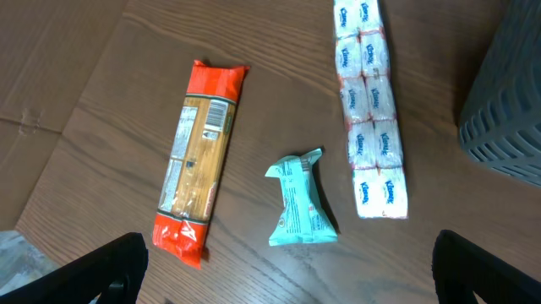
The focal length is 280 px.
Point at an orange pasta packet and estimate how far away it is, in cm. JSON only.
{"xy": [207, 114], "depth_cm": 40.3}
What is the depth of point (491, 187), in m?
0.33
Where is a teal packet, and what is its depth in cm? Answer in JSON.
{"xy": [305, 227], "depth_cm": 34.1}
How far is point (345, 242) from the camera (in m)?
0.36
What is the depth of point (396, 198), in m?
0.28
